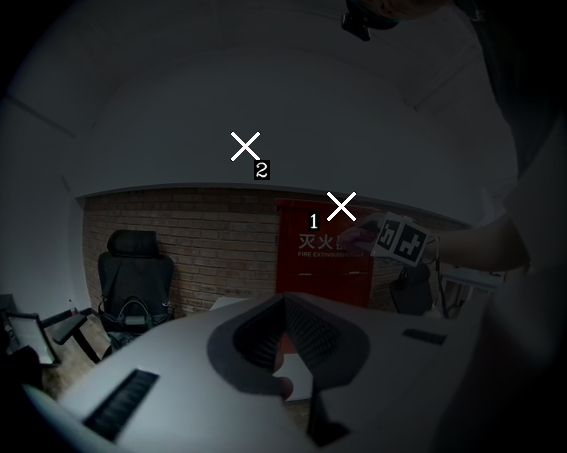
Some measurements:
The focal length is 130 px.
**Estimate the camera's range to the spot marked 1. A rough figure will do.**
0.39 m.

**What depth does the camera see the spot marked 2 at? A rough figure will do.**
0.69 m.

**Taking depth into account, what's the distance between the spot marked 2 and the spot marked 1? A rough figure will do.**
0.64 m.

